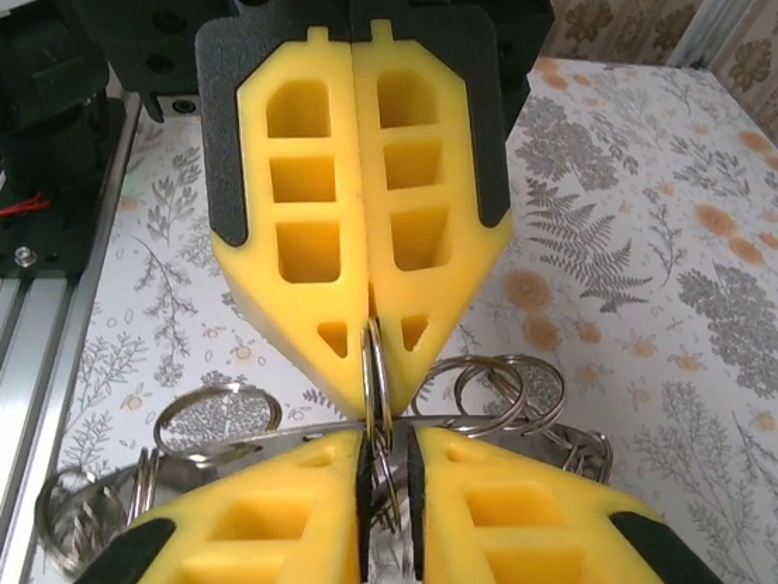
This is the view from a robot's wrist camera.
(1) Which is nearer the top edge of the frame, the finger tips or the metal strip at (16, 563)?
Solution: the finger tips
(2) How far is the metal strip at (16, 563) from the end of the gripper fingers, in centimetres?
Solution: 28.9
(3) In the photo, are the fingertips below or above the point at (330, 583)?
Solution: above
